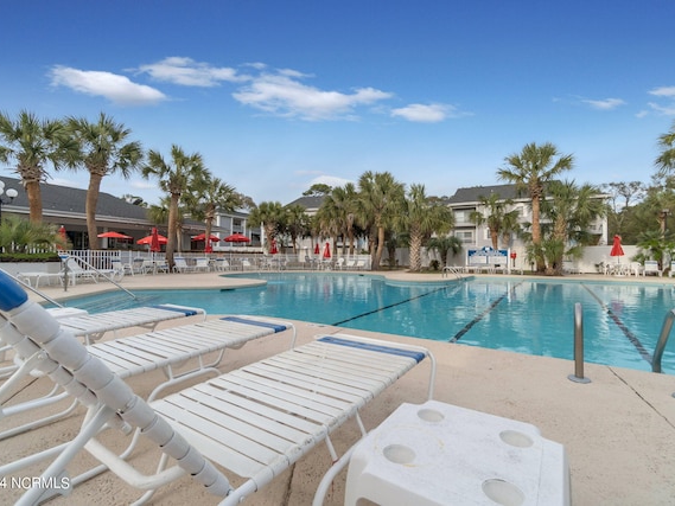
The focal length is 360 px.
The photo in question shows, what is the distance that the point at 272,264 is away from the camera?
927 inches

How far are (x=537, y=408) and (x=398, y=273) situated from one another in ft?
59.0

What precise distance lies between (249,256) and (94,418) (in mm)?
23905

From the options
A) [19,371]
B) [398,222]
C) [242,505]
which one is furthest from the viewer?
[398,222]

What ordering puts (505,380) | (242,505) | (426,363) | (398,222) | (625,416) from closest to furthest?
(242,505) → (625,416) → (505,380) → (426,363) → (398,222)

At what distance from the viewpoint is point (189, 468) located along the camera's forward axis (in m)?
1.15

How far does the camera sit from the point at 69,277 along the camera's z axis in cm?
1184

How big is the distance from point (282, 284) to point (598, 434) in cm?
1420

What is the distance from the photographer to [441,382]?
10.9 feet

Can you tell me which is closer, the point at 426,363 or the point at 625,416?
the point at 625,416

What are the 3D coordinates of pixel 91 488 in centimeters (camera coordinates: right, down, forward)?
(-125, 120, 183)

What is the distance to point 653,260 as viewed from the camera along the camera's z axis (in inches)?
713

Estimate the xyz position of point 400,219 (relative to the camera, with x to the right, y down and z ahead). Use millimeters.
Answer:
(3861, -2031, 21723)

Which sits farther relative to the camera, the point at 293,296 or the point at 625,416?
the point at 293,296

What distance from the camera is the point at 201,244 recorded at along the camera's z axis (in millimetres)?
31238

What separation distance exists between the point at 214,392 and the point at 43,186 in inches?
1024

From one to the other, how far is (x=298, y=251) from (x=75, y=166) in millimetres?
20274

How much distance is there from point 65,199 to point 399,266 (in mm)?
22200

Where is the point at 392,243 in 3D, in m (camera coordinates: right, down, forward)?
(4.13, -0.71, 26.77)

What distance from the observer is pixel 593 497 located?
175cm

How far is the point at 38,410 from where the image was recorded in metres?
2.70

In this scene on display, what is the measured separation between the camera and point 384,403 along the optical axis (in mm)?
2883

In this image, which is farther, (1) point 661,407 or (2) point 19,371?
(1) point 661,407
